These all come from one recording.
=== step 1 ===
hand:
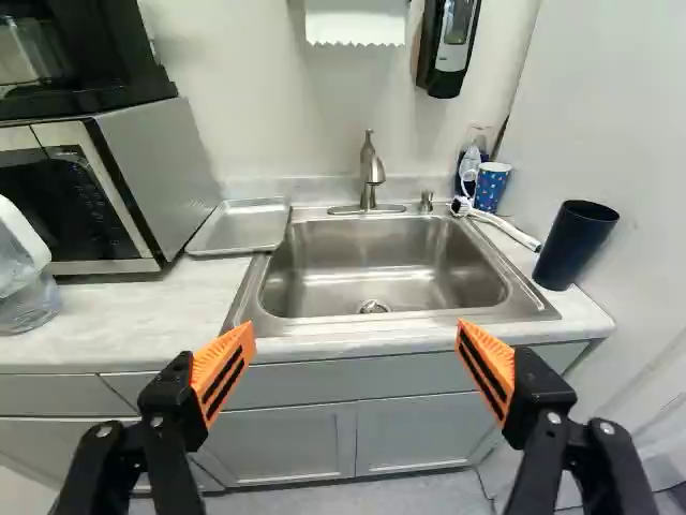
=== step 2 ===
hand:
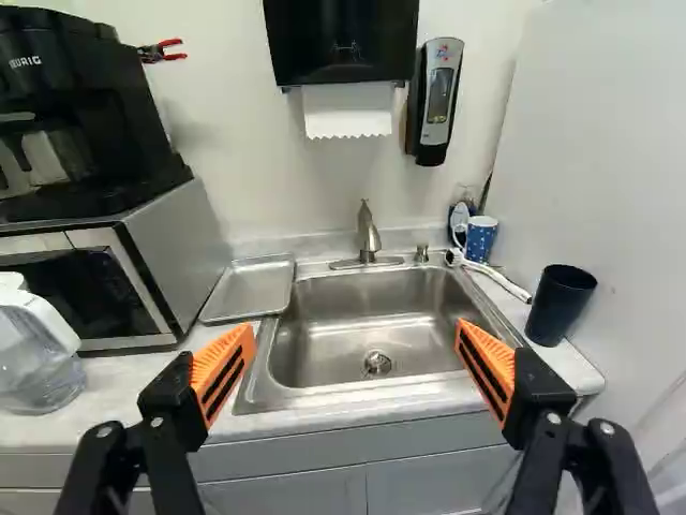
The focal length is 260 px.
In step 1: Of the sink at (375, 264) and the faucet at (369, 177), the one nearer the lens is the faucet.
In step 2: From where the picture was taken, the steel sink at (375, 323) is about 90.2 centimeters away.
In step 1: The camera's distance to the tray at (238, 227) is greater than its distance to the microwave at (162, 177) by 19.6 centimeters.
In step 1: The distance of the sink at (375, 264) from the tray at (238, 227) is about 44.6 centimeters.
